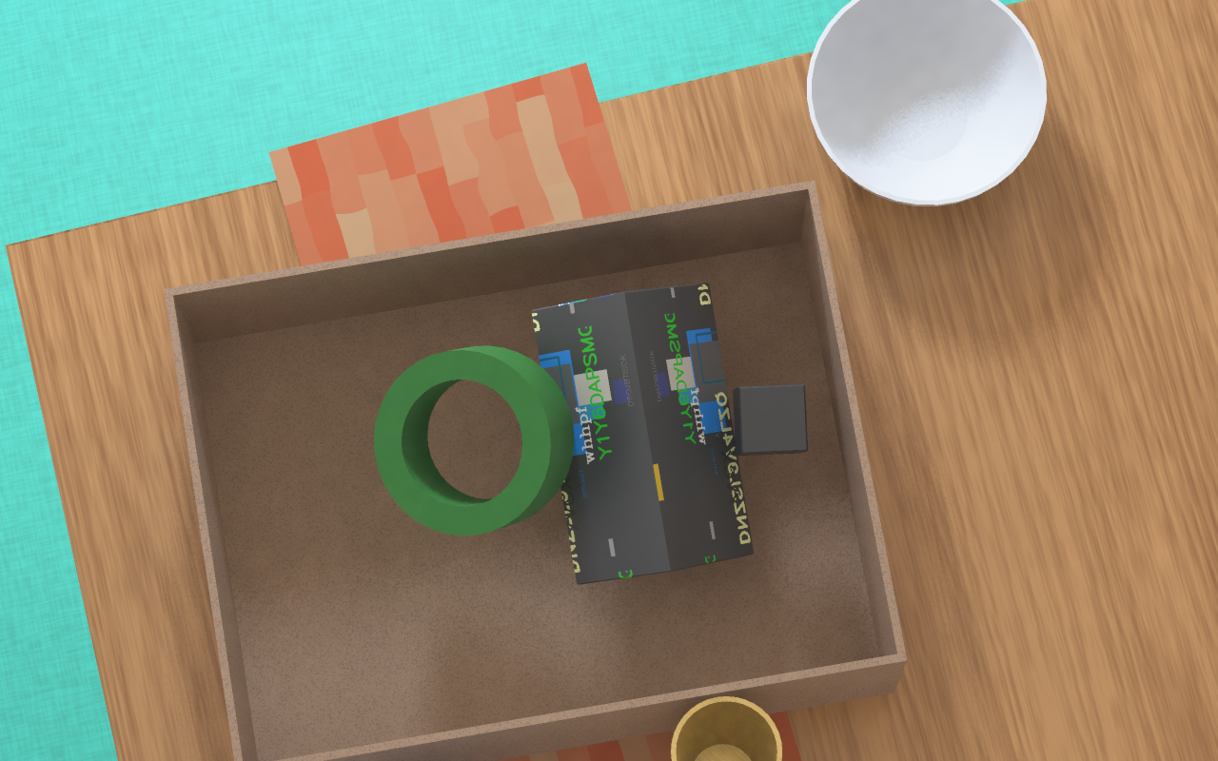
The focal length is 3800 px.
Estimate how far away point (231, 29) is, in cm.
317.5
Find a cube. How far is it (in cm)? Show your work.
Location: (770, 419)
Edge pixels: (735, 421), (806, 418)
Size in pixels = sqrt((806 - 735)**2 + (421 - 418)**2) = 71 px
Physical size ~ 4.3 cm
Distance = focal length * physical size / size in pixels = 3800 * 4.3 / 71 = 230.1 cm
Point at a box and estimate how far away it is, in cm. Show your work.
Location: (645, 433)
Edge pixels: (619, 293), (666, 572)
Size in pixels = sqrt((666 - 619)**2 + (572 - 293)**2) = 283 px
Physical size ~ 16.8 cm
Distance = focal length * physical size / size in pixels = 3800 * 16.8 / 283 = 225.6 cm
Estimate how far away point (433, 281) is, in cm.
236.8
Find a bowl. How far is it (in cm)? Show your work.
Location: (926, 97)
Edge pixels: (808, 103), (1045, 103)
Size in pixels = 1045 - 808 = 237 px
Physical size ~ 14.9 cm
Distance = focal length * physical size / size in pixels = 3800 * 14.9 / 237 = 238.9 cm
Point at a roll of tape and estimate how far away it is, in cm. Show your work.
Location: (417, 464)
Edge pixels: (377, 464), (570, 416)
Size in pixels = sqrt((570 - 377)**2 + (464 - 416)**2) = 199 px
Physical size ~ 11.9 cm
Distance = focal length * physical size / size in pixels = 3800 * 11.9 / 199 = 227.2 cm
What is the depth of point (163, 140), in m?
3.152
